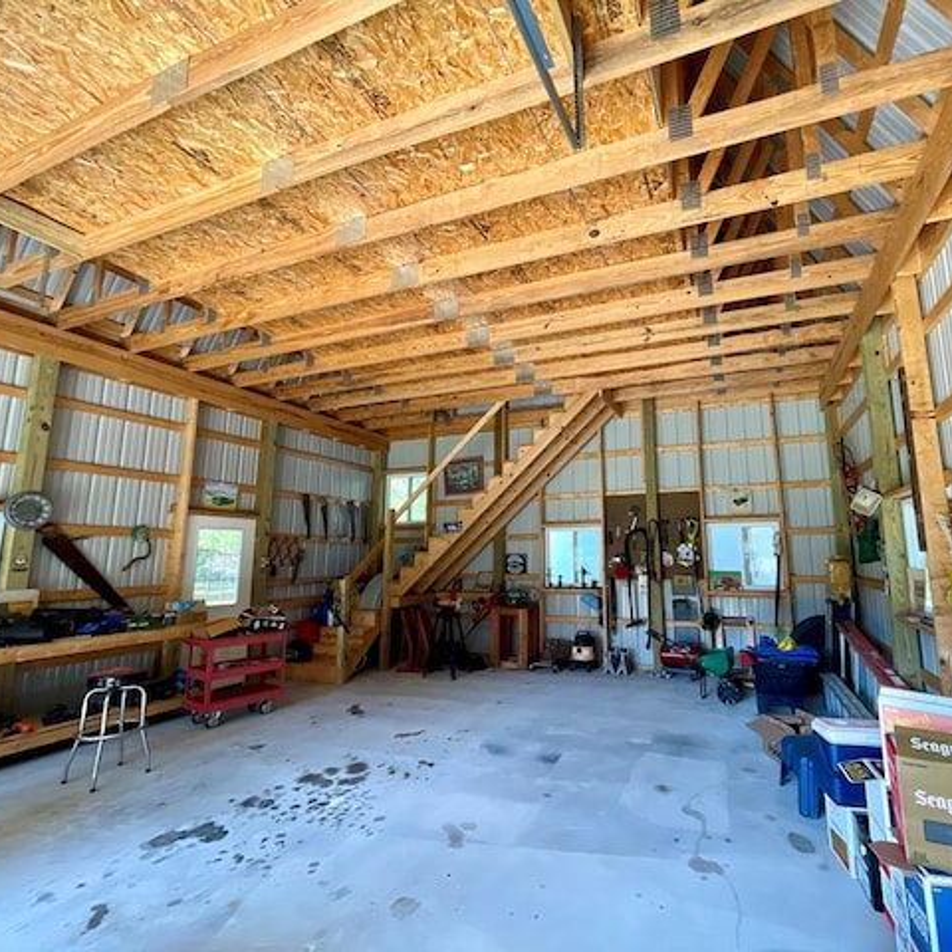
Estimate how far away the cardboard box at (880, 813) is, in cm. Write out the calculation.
Edge pixels: (875, 777), (885, 841)
Actual size ≈ 30.3 cm
Apparent size = √((885 − 875)² + (841 − 777)²) = 65 px
Focal length ≈ 530 px
Distance from the camera = focal length × actual size ÷ apparent size = 530 × 30.3 ÷ 65 = 247.1 cm
